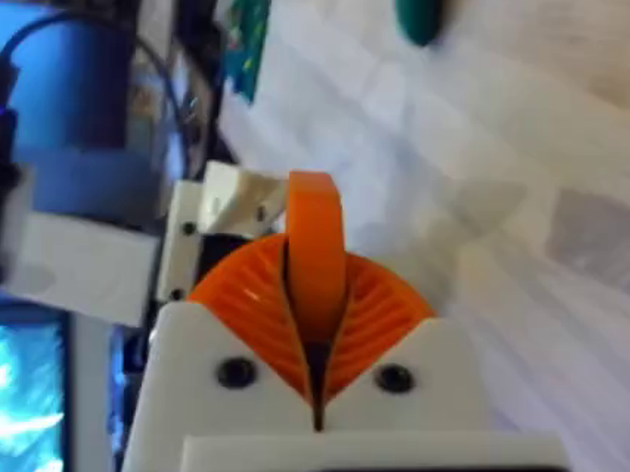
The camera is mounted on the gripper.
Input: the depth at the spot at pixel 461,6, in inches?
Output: 15.3 inches
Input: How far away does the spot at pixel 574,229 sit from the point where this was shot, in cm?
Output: 29.9 centimetres
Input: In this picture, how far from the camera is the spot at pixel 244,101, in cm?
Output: 86.3 centimetres
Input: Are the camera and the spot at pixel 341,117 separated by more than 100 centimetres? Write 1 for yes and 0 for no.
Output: 0
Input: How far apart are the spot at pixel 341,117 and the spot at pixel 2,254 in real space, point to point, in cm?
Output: 34.4 centimetres
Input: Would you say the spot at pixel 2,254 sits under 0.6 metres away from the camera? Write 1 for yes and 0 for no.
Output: 1
